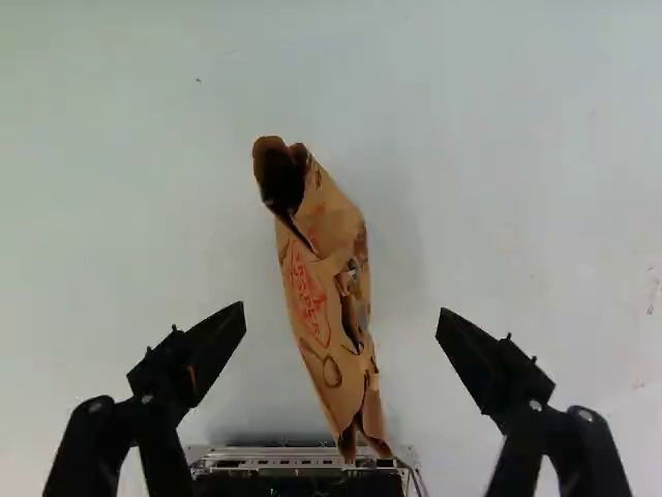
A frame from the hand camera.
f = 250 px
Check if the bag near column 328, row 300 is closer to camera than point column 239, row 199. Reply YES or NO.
YES
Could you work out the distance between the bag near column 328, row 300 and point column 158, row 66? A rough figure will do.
around 626 mm
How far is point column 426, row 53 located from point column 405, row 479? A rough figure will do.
around 975 mm
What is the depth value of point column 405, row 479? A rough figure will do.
around 575 mm
